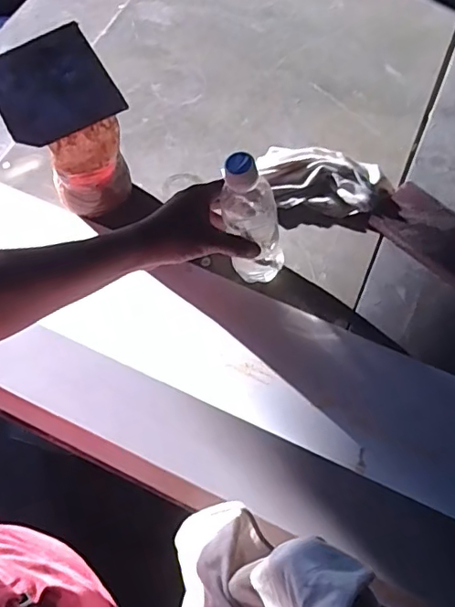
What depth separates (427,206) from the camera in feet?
2.22

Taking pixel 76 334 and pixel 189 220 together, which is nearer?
pixel 189 220

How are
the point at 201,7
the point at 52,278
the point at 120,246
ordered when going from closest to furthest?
the point at 52,278 → the point at 120,246 → the point at 201,7

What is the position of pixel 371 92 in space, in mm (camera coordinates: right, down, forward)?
(215, -317, 787)

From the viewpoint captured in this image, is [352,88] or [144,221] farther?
[352,88]

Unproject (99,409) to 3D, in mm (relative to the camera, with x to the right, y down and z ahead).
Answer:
(-134, 110, 535)

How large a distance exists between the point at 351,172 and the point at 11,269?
46.4cm

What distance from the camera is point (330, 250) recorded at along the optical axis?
66.7cm

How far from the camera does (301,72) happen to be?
2.599ft

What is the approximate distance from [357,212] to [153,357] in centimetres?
32.7

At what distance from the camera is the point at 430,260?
65.6cm

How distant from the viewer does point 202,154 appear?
2.377 feet

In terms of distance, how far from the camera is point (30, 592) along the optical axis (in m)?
0.36

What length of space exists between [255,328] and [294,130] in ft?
1.06

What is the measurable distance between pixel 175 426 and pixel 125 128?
1.410 ft

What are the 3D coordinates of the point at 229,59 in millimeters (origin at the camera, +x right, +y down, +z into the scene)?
(3, -375, 796)

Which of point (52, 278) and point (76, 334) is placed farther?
point (76, 334)

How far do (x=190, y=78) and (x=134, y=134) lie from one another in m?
0.14

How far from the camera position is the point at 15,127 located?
492 millimetres

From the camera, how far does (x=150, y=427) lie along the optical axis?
53.1 centimetres

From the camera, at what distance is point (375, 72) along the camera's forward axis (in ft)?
2.64

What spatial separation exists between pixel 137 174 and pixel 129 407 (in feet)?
1.05

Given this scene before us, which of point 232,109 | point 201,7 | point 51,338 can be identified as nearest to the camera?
point 51,338
